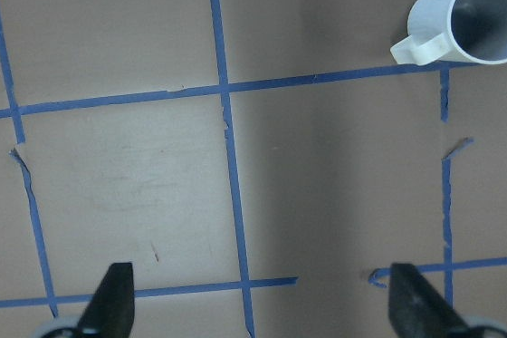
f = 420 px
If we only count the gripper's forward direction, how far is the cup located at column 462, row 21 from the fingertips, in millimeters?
Approximately 304 millimeters
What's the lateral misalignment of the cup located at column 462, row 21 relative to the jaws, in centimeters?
23.6 centimeters to the right
